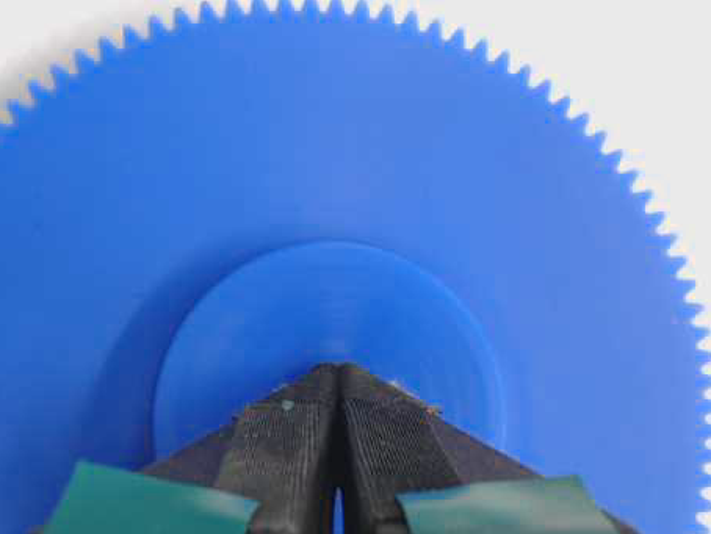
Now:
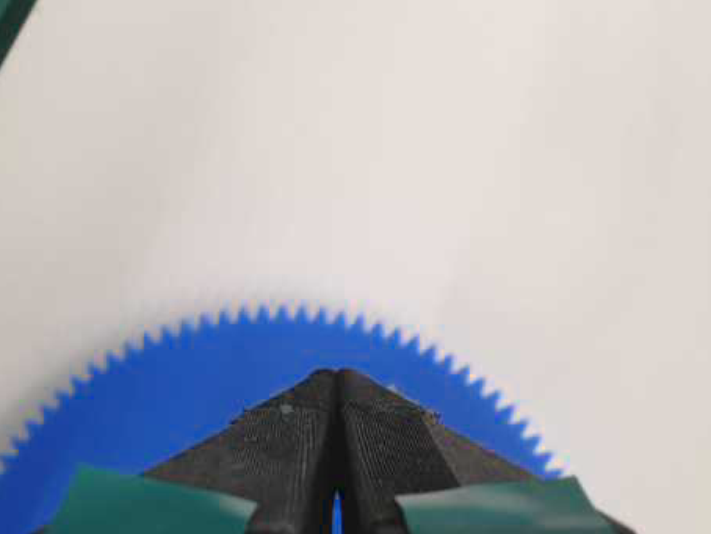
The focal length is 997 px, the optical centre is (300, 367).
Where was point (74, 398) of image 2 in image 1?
[95, 72]
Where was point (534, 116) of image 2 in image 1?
out of view
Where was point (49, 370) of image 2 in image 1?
[63, 25]
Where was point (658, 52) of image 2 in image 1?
out of view
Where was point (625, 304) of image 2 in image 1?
out of view
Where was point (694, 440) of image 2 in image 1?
out of view
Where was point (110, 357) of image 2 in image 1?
[154, 22]
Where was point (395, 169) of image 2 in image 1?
out of view
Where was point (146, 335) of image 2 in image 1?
[210, 1]
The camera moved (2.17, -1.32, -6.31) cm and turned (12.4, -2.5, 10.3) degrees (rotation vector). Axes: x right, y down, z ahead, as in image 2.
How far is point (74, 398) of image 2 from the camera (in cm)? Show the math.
Match in image 1: (95, 72)
Lens distortion: small
Without the rotation = (95, 72) rotated by (-12.4, 2.5, -10.3) degrees = (118, 331)
Shift in y = 331 − 398 = -67 px
Pixels from centre = 331 − 367 = -36 px
Depth = (focal length × move down − pixels from centre × move ahead) / shift = (997 × (-1.32) − (-36) × (-6.31)) / (-67) = (-1316.04 − 227.16) / (-67) = -1543.2 / (-67) = 23.0 cm
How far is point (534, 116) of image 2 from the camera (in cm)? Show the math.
Match in image 1: out of view, so can't triangulate
Depth ≈ 25.3 cm
